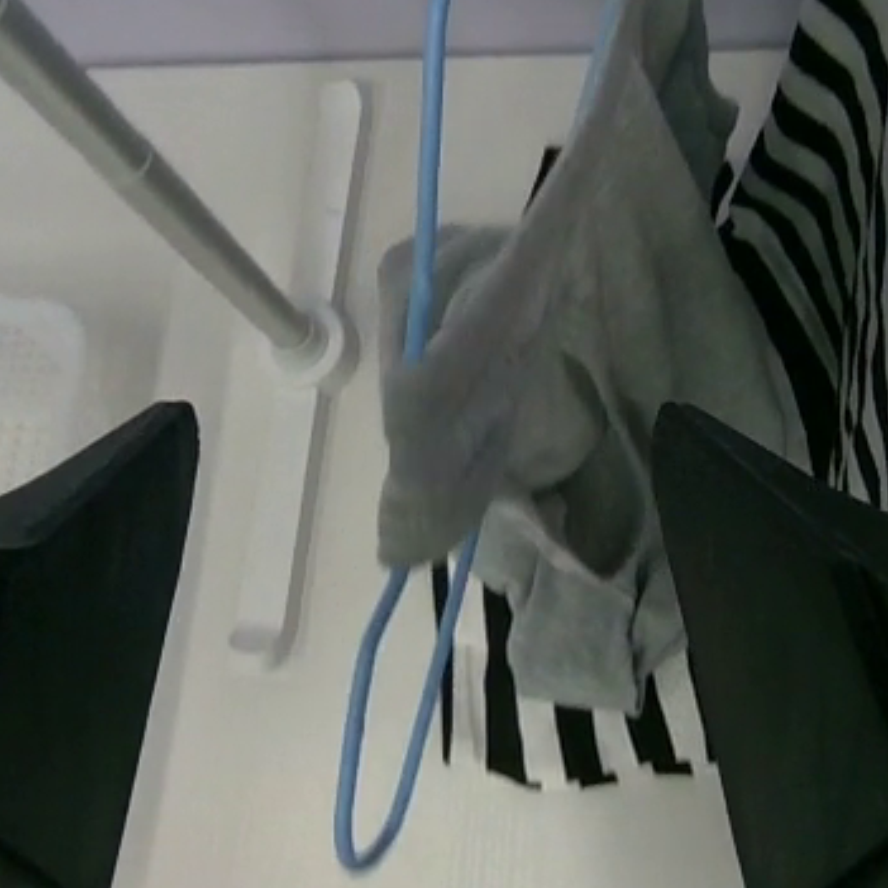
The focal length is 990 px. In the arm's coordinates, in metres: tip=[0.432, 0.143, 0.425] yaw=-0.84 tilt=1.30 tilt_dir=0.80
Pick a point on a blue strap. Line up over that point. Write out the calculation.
Blue strap: at (357, 858)
Where the gripper would land: (606, 645)
Error right in the picture ≈ -0.136 m
Error up in the picture ≈ -0.096 m
Picture right, in the arm's axes = (cos(yaw), sin(yaw)) = (cos(-0.84), sin(-0.84)) = (0.667, -0.745)
Picture up, in the arm's axes = (-sin(yaw), cos(yaw)) = (0.745, 0.667)
Move = error right * picture right + error up * picture up = -0.136 * (0.667, -0.745) + (-0.096) * (0.745, 0.667) = (-0.162, 0.037) m
Goal = tip + move = (0.432, 0.143) + (-0.162, 0.037) = (0.270, 0.180) m
Distance to move = sqrt((-0.162)^2 + 0.037^2) = 0.166 m
Lined up before the move (within 0.02 m)? 0.166 >= 0.02, so no
